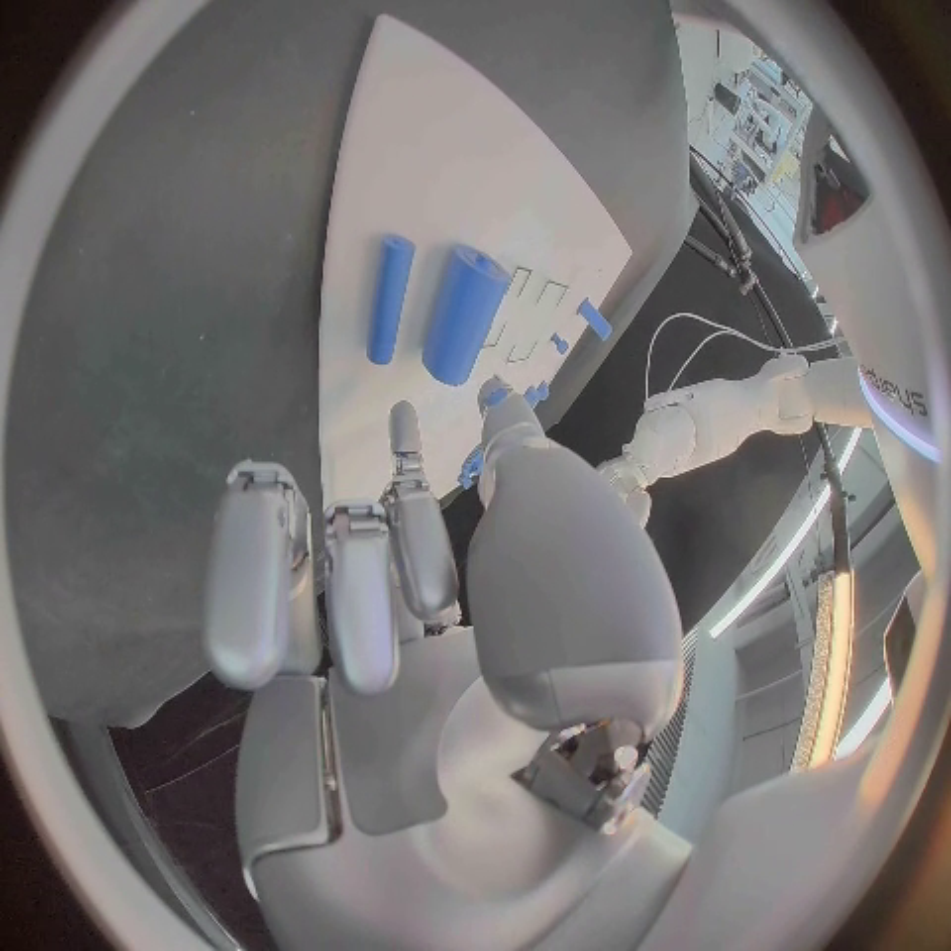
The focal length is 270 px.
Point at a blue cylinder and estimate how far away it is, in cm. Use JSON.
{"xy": [470, 296], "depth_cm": 11.9}
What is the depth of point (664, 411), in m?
0.37
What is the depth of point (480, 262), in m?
0.12
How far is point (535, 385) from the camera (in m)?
0.36
